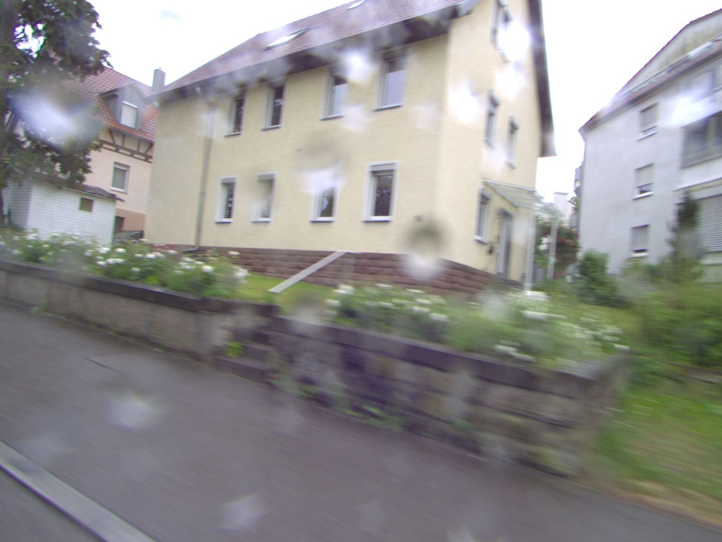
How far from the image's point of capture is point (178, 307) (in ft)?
20.5

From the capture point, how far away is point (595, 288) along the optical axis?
14.4 m

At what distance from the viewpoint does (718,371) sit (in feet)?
22.5

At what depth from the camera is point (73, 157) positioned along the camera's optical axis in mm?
15840

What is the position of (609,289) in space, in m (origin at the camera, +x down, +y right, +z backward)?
(0.55, 7.68, -13.36)

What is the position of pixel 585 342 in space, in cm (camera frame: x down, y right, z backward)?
(79, 260, -499)

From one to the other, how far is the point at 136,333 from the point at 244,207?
8460 mm

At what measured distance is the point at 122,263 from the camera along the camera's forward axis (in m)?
7.54

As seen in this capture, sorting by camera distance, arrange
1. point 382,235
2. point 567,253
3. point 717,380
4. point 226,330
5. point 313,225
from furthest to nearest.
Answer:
point 567,253 → point 313,225 → point 382,235 → point 717,380 → point 226,330

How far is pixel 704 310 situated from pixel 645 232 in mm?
14510

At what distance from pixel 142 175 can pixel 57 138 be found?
1172 cm

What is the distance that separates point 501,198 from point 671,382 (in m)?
8.31

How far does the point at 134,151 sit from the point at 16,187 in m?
10.3

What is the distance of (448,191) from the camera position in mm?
11213

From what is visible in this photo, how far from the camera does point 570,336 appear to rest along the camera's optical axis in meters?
4.33

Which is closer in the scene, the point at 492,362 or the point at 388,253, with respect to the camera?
the point at 492,362

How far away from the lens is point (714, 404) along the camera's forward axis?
6331 mm

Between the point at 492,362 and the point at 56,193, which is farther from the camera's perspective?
the point at 56,193

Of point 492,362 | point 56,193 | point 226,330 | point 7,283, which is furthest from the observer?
point 56,193

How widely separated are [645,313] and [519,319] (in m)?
5.12

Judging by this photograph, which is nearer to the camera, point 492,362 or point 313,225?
point 492,362

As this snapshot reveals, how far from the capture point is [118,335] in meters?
7.11

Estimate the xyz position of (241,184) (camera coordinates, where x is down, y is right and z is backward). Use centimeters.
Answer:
(-274, -392, -1504)
